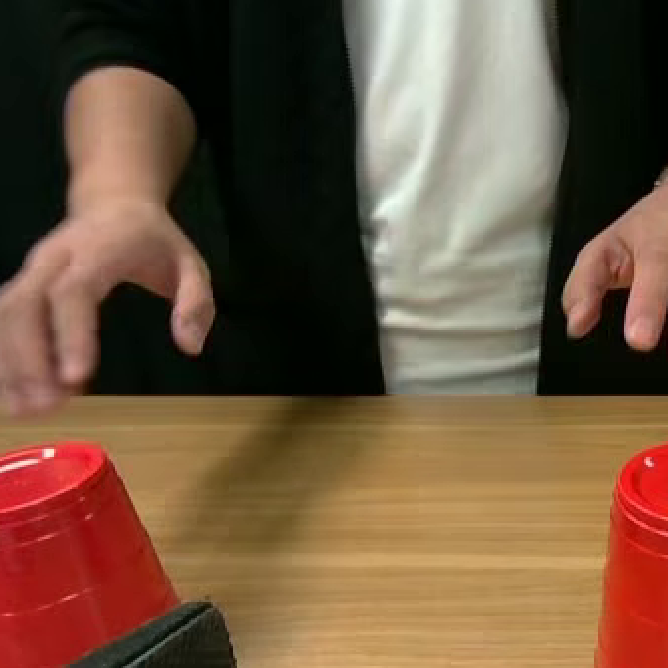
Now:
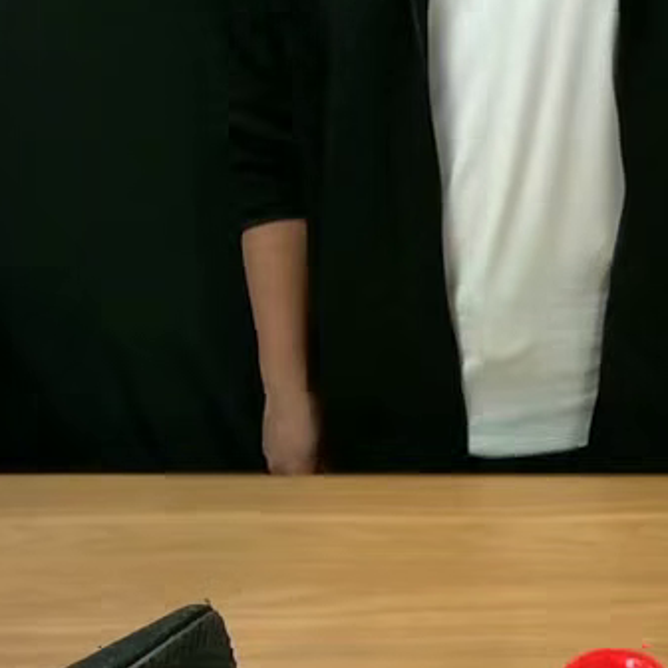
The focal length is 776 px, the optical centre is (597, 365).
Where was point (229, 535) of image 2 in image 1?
[224, 442]
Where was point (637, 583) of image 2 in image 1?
out of view
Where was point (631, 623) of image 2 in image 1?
out of view
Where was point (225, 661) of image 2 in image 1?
on the gripper
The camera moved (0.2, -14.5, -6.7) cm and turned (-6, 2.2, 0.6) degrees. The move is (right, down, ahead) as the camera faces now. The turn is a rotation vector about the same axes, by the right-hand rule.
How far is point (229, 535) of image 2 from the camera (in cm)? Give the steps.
In image 1: (224, 442)
Lens distortion: small
With the camera's turn undone = (224, 442) rotated by (6, -2.2, -0.6) degrees = (189, 365)
Shift in y = 365 − 535 = -170 px
Pixels from centre = 365 − 365 = 0 px
Depth = (focal length × move down − pixels from centre × move ahead) / shift = (776 × (-14.5) − 0 × (-6.7)) / (-170) = (-11252 − 0) / (-170) = -11252 / (-170) = 66.2 cm
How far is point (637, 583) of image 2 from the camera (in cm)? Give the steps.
In image 1: out of view, so can't triangulate
Estimated depth ≈ 59.0 cm
